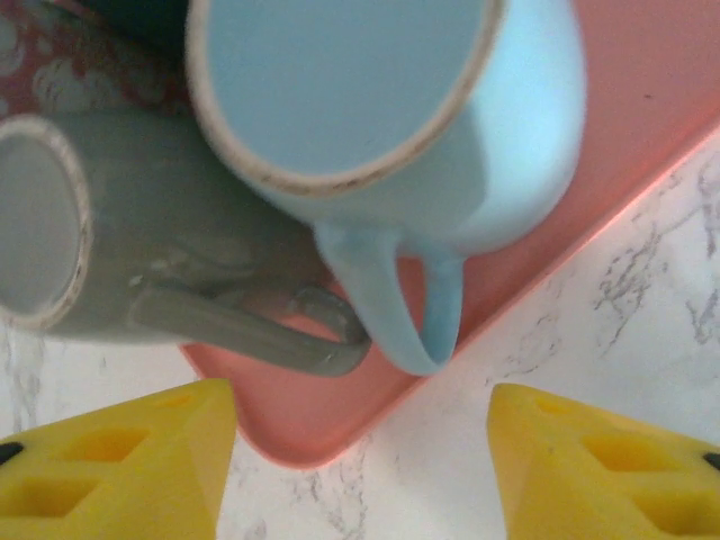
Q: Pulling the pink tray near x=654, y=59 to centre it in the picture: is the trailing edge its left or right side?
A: Right
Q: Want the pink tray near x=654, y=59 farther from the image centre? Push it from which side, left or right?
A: Left
